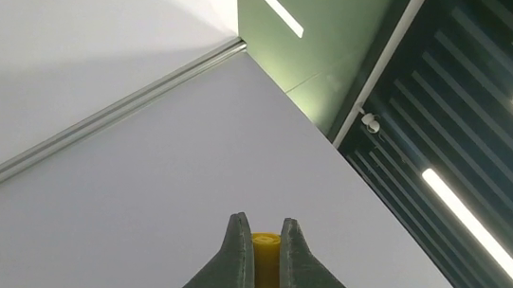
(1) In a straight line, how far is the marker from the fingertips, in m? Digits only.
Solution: 0.030
